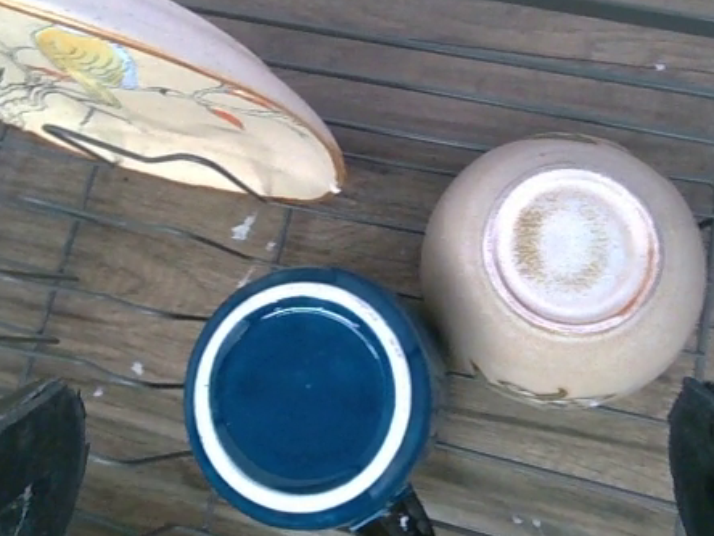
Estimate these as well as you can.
<question>Along the horizontal axis, is the gripper to the left of the dish rack located at (13, 319)? Yes or no?</question>
<answer>No.</answer>
<question>Would you say the dark blue mug or the bird-print plate located at (36, 63) is farther from the gripper's fingertips?</question>
<answer>bird-print plate</answer>
<question>The dark blue mug is fixed in place. Closer to the camera or farther from it: which way does the dish rack located at (13, 319) have to go to reach it?</question>
<answer>closer</answer>
<question>When the bird-print plate located at (36, 63) is moved to the dish rack located at (13, 319), is the motion up or down in the image?</question>
<answer>down</answer>
